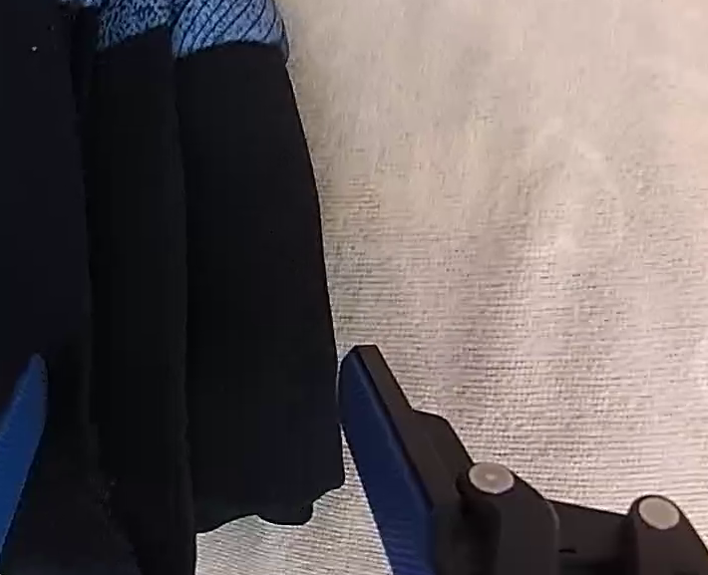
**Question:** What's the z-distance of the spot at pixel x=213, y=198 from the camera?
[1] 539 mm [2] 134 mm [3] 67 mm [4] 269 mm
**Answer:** 2

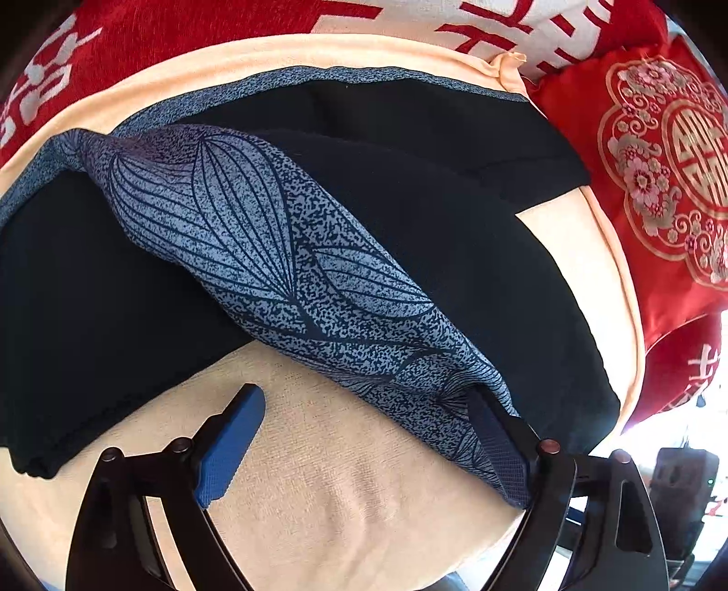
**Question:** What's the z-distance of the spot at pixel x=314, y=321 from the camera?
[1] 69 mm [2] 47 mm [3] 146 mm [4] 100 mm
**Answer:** 4

